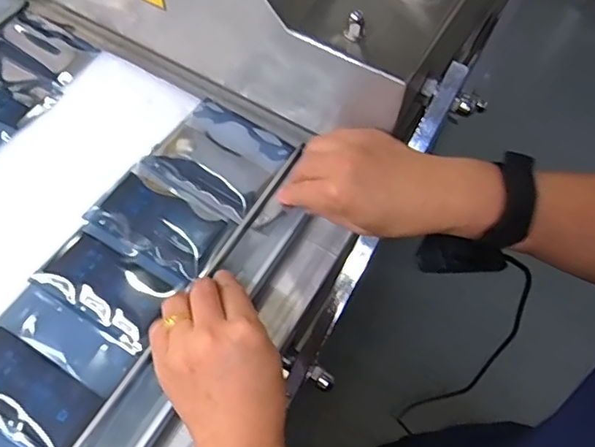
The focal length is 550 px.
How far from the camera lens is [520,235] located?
39.4 cm

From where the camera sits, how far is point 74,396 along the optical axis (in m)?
0.391

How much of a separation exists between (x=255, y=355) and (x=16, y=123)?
33.4 centimetres

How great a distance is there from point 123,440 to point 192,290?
118 millimetres

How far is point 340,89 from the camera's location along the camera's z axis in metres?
0.418

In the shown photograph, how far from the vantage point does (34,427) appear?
38.0 centimetres

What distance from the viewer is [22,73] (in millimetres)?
525

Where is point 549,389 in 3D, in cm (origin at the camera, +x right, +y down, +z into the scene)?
(47.4, 31.2, 104.4)

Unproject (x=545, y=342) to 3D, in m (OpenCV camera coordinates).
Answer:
(0.459, 0.218, 1.020)

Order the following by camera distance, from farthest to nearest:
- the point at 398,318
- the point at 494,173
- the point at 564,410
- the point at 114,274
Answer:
the point at 398,318
the point at 114,274
the point at 494,173
the point at 564,410

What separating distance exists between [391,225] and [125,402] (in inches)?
9.02

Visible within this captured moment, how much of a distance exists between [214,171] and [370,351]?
2.108 ft

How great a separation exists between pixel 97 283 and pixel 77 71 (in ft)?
0.747

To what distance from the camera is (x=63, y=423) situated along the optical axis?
0.383m

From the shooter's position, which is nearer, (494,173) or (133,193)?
(494,173)

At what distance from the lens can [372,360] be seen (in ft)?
3.388

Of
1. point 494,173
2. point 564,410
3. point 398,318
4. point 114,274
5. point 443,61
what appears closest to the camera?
point 564,410

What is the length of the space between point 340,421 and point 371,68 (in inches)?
31.53

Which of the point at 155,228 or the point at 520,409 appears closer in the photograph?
the point at 155,228

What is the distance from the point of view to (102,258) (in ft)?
1.447

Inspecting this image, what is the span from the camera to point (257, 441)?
1.096ft

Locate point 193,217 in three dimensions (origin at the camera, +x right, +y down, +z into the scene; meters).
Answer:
(-0.088, -0.006, 0.465)

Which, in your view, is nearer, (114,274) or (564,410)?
(564,410)
